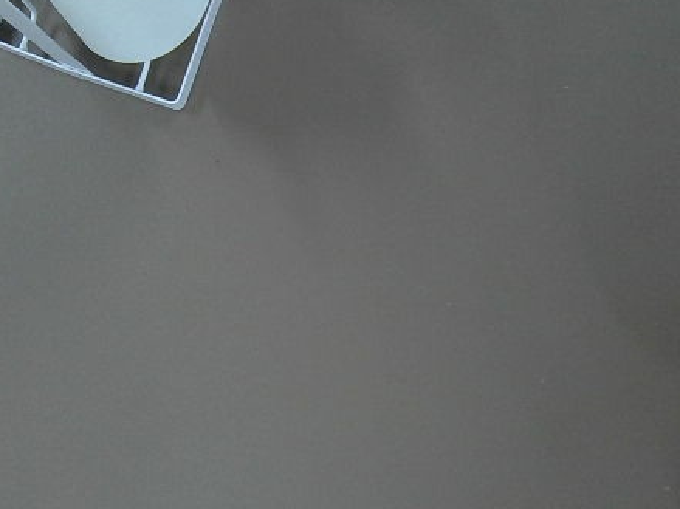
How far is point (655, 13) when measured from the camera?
43.2 cm

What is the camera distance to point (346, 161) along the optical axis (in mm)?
430

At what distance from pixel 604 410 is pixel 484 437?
6.9cm

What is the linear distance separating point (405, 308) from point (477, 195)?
78 mm

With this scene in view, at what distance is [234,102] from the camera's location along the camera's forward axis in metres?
0.433

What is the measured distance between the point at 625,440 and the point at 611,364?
0.044 metres

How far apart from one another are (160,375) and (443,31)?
263 mm

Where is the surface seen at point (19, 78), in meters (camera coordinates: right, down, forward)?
(-0.198, -0.109, 0.437)

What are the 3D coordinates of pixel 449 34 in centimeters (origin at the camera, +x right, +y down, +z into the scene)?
(6.3, -12.8, 43.3)

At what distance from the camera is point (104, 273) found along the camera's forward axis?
42.8 cm

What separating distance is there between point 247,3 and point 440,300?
0.211m

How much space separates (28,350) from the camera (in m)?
0.426

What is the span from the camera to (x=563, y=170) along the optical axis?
16.81 inches

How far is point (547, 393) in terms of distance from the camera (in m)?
0.419

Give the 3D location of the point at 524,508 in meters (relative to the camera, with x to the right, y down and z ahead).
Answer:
(0.105, 0.146, 0.415)

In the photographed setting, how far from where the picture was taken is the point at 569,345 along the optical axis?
1.379ft

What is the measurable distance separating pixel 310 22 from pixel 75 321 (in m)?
0.229

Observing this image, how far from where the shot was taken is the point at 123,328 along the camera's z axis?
42.6cm
